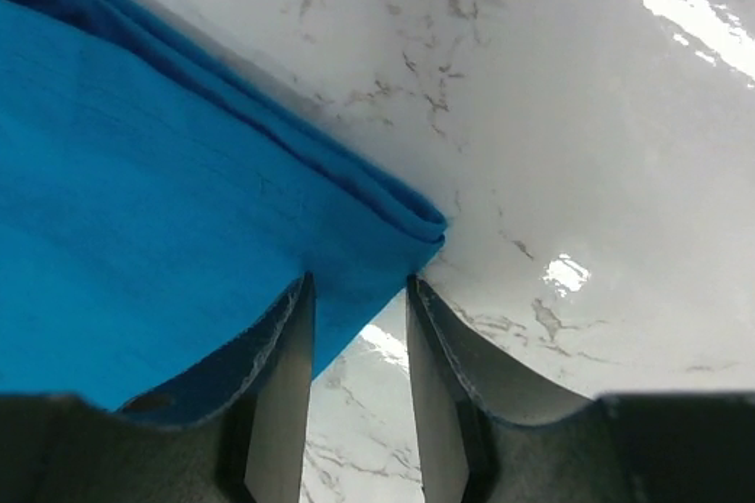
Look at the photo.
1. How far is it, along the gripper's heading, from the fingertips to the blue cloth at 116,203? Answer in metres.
approximately 0.024m
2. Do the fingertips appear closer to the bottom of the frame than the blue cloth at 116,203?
yes
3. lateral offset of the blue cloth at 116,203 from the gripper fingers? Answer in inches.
2.7in to the left
